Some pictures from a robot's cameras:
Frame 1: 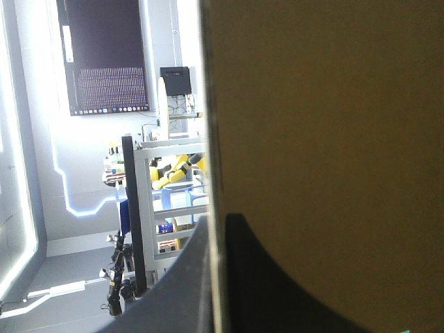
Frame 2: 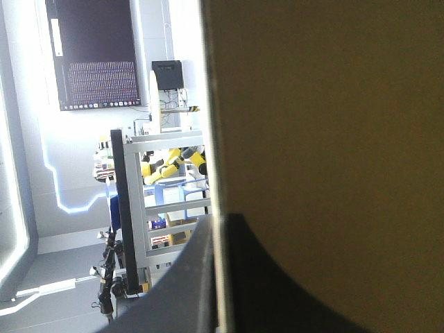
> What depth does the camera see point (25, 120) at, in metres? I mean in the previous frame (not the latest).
It's roughly 4.47 m from the lens.
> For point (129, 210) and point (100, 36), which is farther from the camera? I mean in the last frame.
Point (100, 36) is further.
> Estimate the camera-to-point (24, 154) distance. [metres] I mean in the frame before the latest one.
The depth is 4.43 m.
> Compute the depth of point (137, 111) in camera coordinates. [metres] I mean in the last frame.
Approximately 4.83 m.
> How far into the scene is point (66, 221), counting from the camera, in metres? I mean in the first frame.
Approximately 4.95 m.
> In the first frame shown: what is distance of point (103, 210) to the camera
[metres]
About 5.03 m from the camera.
